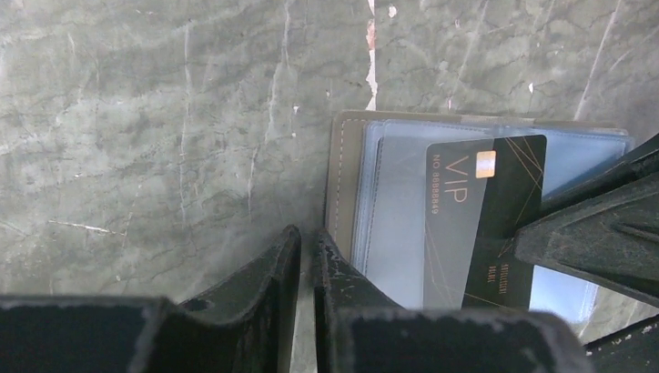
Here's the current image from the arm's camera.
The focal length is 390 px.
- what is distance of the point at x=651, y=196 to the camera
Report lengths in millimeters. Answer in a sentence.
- The point at x=651, y=196 lies at roughly 140 mm from the camera.
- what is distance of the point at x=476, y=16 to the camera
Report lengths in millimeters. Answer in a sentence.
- The point at x=476, y=16 lies at roughly 163 mm from the camera.
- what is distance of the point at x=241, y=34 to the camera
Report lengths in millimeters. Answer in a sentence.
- The point at x=241, y=34 lies at roughly 129 mm from the camera.
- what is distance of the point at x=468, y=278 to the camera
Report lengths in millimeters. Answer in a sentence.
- The point at x=468, y=278 lies at roughly 172 mm from the camera.
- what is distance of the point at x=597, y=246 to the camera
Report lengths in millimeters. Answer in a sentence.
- The point at x=597, y=246 lies at roughly 150 mm from the camera.
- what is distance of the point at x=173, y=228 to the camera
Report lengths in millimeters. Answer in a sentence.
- The point at x=173, y=228 lies at roughly 135 mm from the camera.
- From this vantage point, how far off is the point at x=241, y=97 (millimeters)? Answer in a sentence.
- Seen from the camera, the point at x=241, y=97 lies at a depth of 133 mm.
